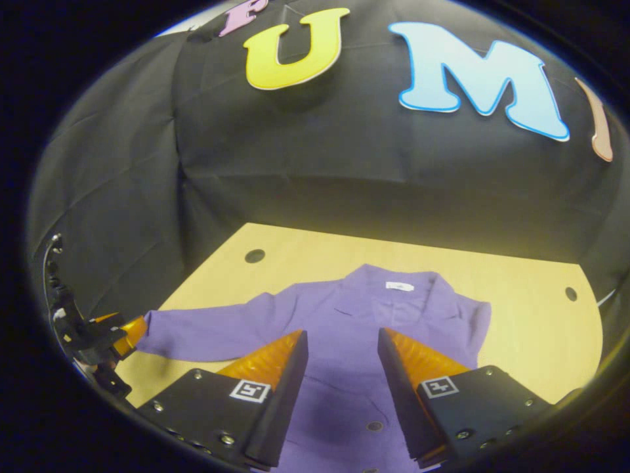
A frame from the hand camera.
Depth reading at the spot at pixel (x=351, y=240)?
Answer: Around 54.3 cm.
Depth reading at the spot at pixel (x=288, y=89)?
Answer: Around 38.2 cm.
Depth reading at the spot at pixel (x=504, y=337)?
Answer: Around 21.6 cm.
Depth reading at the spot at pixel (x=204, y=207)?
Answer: Around 80.0 cm.
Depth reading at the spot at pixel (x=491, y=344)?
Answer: Around 21.7 cm.
